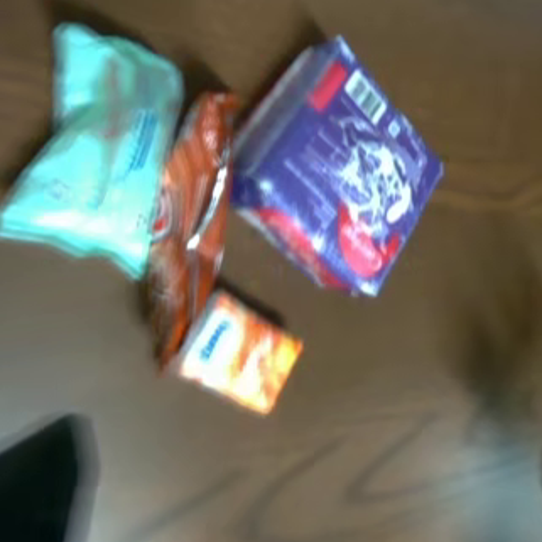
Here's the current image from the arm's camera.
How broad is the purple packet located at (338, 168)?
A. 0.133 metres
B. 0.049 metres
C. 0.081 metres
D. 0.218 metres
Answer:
A. 0.133 metres
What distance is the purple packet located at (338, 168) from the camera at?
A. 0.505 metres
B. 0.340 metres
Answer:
B. 0.340 metres
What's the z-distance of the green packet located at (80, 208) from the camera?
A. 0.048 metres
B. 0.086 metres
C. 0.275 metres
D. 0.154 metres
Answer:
C. 0.275 metres
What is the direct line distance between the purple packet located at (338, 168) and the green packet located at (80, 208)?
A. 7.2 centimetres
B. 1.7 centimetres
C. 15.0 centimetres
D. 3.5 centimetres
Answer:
C. 15.0 centimetres
